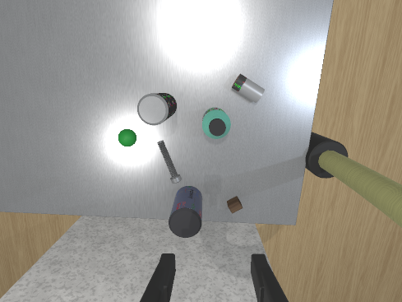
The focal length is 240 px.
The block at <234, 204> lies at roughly 55.7cm from the camera.
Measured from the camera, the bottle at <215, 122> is 42.2cm away.
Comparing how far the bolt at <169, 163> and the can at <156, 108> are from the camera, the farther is the bolt.
